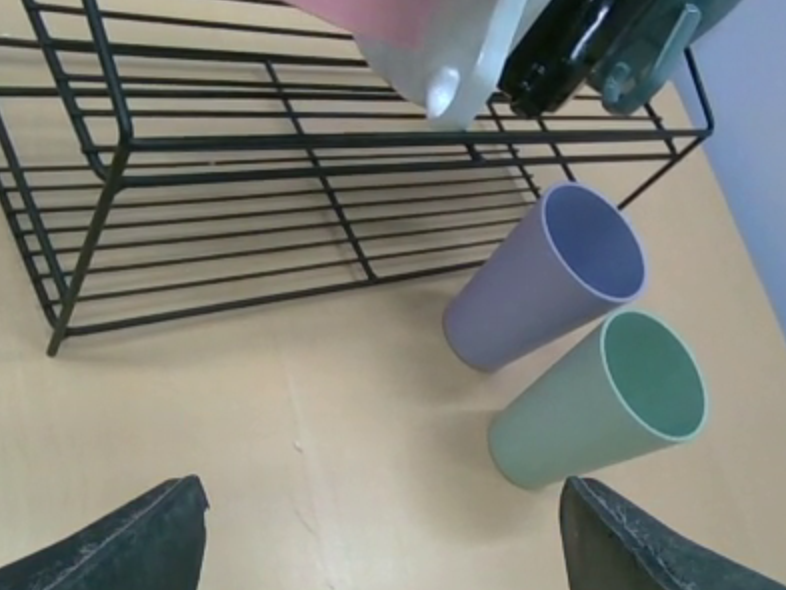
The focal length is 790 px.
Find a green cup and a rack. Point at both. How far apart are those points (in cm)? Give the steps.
Green cup: pixel (601, 395), depth ≈ 44.0 cm
Rack: pixel (175, 51), depth ≈ 51.7 cm
Difference in the image plane ≈ 35.0 cm
Depth difference = 51.7 − 44.0 = 7.7 cm
Straight-line distance = √(difference in the image plane² + depth difference²) = √(35.0² + 7.7²) = 35.8 cm
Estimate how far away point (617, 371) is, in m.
0.511
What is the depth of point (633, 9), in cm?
42.5
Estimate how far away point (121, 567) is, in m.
0.109
